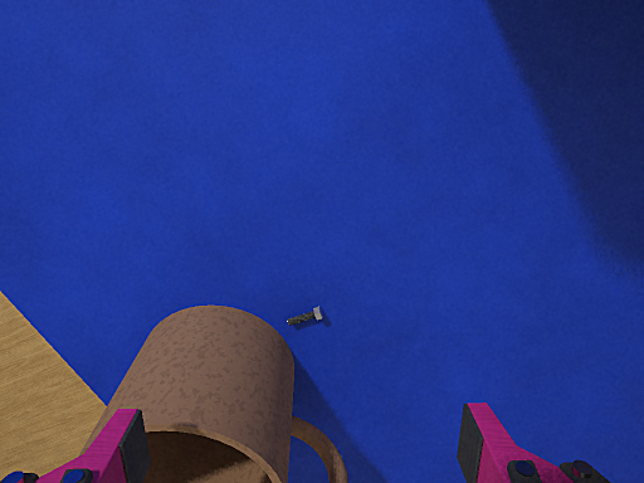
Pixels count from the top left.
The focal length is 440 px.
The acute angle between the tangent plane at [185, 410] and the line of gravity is 0 degrees.
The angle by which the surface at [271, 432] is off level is 90 degrees.
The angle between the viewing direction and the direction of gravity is 26 degrees.
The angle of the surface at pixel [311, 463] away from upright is 90 degrees.
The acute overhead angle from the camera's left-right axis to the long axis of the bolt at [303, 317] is 20 degrees.
